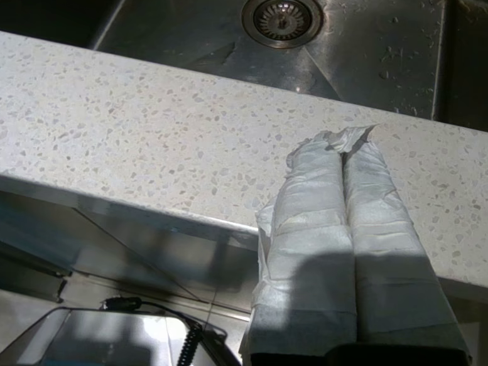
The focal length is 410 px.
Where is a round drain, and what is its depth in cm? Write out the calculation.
Location: (281, 16)
Edge pixels: (242, 18), (321, 18)
Span in the image = 321 - 242 = 79 px
Real span: about 11.3 cm
Distance from the camera = focal length * real span / span in the image = 410 * 11.3 / 79 = 58.6 cm
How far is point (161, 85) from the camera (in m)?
0.265
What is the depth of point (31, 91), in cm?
25.9
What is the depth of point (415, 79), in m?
0.540
